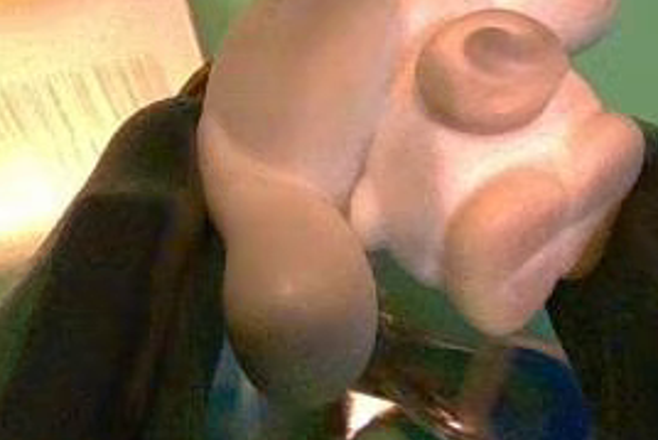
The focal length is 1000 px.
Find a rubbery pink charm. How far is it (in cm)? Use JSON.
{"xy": [401, 109], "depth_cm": 8.2}
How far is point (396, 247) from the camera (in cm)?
8.2
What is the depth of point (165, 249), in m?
0.07
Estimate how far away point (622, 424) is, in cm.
7.8
